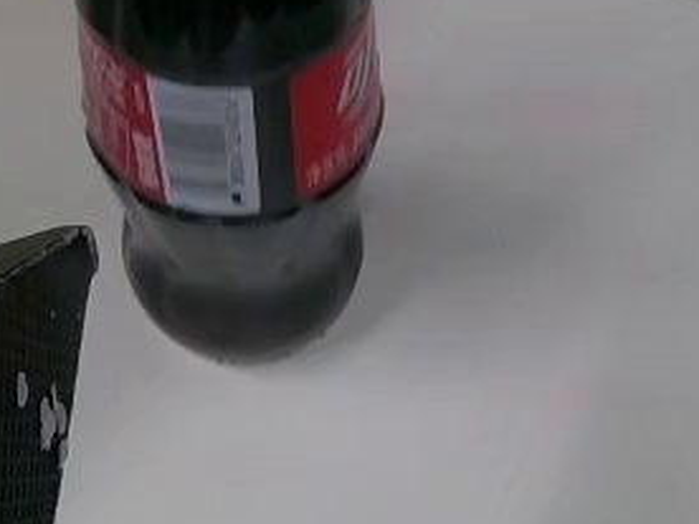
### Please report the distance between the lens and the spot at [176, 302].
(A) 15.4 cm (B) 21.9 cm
B

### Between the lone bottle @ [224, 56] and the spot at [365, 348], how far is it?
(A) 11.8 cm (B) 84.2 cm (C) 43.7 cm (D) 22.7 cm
A

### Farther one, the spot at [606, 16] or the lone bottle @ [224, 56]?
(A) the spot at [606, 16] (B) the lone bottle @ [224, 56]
A

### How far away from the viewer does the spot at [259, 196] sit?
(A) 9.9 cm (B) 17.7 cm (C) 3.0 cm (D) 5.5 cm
B

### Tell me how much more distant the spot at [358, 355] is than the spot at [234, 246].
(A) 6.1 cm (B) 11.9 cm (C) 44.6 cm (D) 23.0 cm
A

